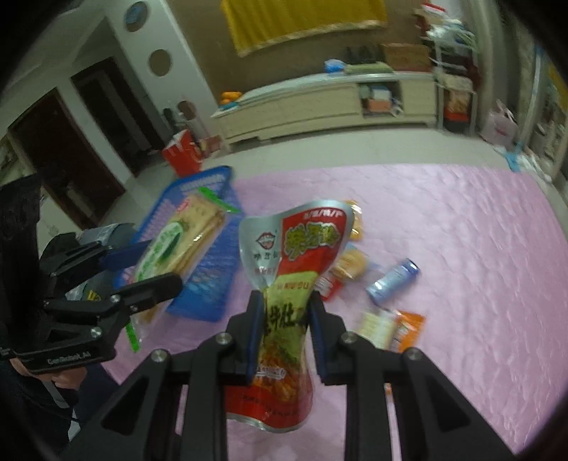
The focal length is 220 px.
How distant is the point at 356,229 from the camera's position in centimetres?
33.9

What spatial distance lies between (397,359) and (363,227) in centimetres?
29.7

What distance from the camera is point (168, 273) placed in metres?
0.12

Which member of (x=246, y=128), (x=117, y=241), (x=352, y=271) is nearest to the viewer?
(x=352, y=271)

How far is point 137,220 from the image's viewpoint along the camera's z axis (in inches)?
63.62

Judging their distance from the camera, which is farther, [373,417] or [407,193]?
[407,193]

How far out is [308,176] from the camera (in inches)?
18.29

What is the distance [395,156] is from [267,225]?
1228mm

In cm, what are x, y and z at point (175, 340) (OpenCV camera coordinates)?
(-19.0, 17.3, 31.4)

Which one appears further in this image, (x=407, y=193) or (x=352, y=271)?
(x=407, y=193)

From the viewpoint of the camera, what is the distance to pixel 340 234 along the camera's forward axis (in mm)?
125

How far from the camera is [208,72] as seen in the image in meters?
1.40

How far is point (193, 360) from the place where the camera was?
6.2cm

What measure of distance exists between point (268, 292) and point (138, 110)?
3854mm

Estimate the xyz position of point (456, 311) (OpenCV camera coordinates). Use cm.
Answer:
(22.7, 9.3, 21.0)

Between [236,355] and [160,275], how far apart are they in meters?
0.08

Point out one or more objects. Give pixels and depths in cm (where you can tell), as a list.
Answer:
- pink cloth (444,220): 29.4 cm
- blue basket (209,255)
- cracker packet (178,245): 12.6 cm
- red-and-silver snack bag (291,270): 11.4 cm
- blue can-like pack (392,280): 25.2 cm
- orange-and-white packet (408,331): 20.6 cm

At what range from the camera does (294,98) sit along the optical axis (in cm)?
124.5
